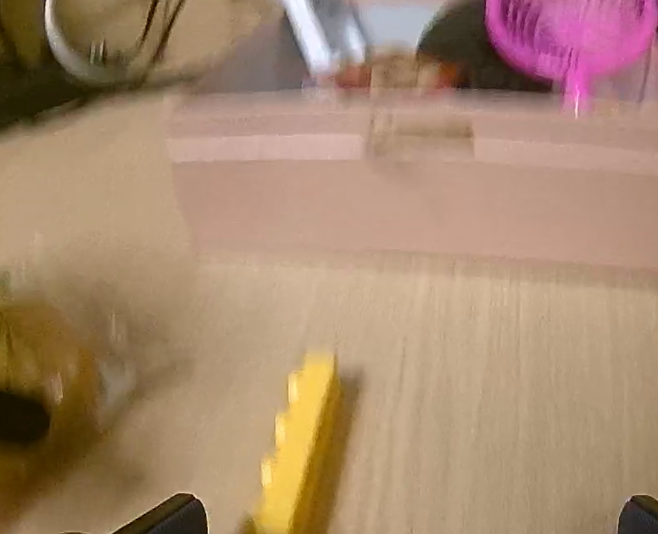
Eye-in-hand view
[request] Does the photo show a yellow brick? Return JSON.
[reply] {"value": true}
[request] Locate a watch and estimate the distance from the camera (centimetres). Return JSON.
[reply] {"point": null, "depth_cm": null}
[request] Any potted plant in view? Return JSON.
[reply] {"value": false}
